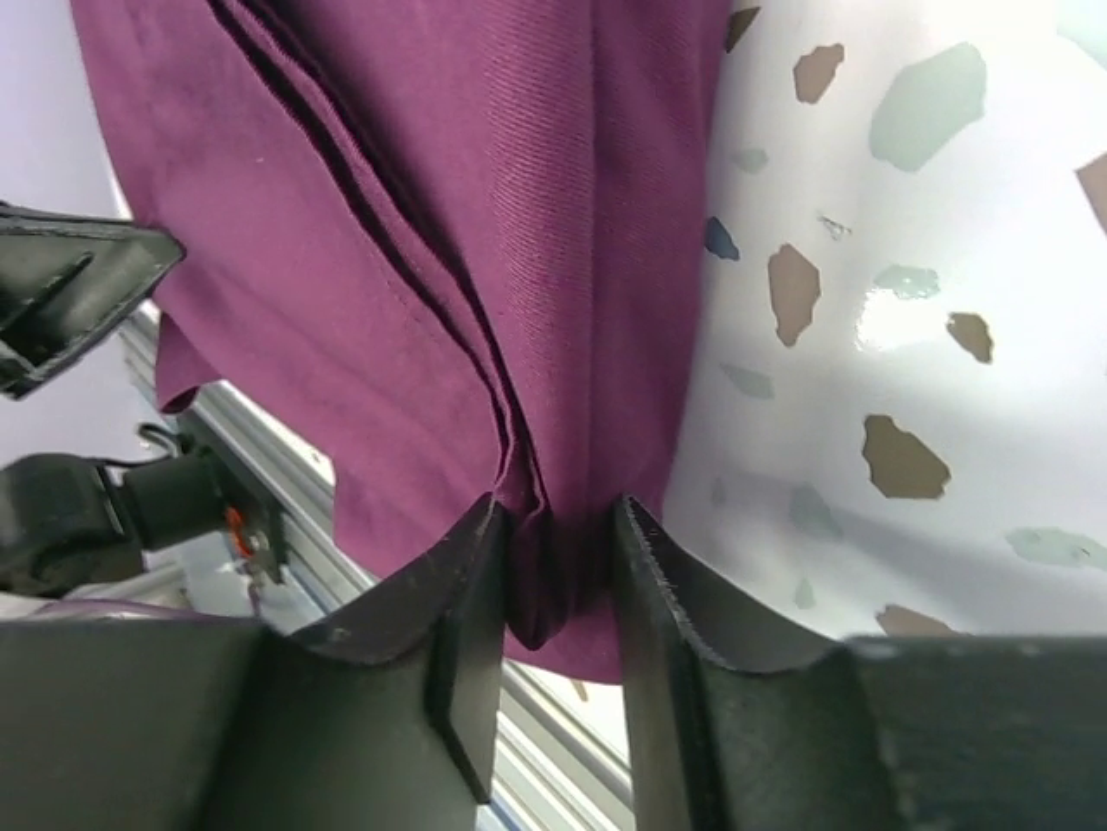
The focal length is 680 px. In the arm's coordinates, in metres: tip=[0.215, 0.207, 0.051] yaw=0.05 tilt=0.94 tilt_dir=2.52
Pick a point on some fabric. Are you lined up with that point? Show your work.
Fabric: pixel (433, 206)
Where the gripper would land if lowered vertically: (684, 455)
Error right in the image ≈ -0.032 m
Error up in the image ≈ 0.062 m
Image right, in the arm's axes = (cos(yaw), sin(yaw)) = (cos(0.05), sin(0.05)) = (0.999, 0.050)
Image up, in the arm's axes = (-sin(yaw), cos(yaw)) = (-0.050, 0.999)
Move = error right × image right + error up × image up = -0.032 × (0.999, 0.050) + 0.062 × (-0.050, 0.999) = (-0.035, 0.060) m
Target = tip + move = (0.215, 0.207) + (-0.035, 0.060) = (0.180, 0.267) m
Distance to move = √((-0.035)² + 0.060²) = 0.069 m
Lined up (within 0.02 m)? 0.069 ≥ 0.02, so no
